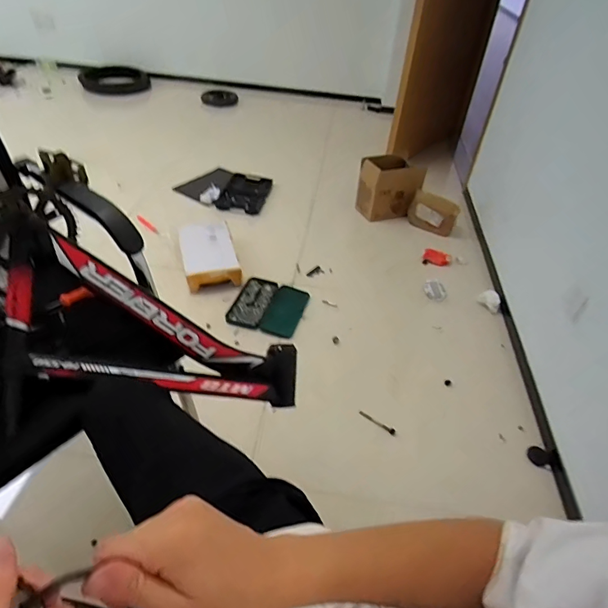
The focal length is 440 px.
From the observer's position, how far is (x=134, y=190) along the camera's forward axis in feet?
6.852

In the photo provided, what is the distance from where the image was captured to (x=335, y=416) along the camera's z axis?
1.231m

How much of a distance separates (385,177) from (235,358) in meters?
1.313

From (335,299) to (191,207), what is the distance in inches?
33.23

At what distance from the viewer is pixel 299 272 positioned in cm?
173.1

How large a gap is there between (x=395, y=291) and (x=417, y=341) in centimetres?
28.4

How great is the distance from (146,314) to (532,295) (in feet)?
3.714

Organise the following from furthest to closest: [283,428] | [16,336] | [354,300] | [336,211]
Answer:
[336,211] → [354,300] → [283,428] → [16,336]

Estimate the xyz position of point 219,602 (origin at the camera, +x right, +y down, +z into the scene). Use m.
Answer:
(-0.052, 0.186, 0.276)

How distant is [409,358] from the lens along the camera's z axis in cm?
143.3

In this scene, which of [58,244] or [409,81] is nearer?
[58,244]

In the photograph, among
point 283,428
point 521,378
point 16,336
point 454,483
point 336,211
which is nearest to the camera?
point 16,336

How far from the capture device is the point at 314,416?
122.9 centimetres

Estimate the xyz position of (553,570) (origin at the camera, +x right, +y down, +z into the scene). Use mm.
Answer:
(170, 181, 302)

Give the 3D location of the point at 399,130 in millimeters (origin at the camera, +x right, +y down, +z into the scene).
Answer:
(494, -894, 2283)

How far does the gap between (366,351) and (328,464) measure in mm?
410

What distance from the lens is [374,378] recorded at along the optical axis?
134.8 cm

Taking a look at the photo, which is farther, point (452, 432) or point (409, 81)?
point (409, 81)

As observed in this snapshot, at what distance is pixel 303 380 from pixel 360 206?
3.636ft

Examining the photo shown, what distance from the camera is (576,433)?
1012 millimetres

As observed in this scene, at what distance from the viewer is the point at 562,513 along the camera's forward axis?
1049mm

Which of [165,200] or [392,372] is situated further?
[165,200]

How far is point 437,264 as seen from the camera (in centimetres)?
179.1
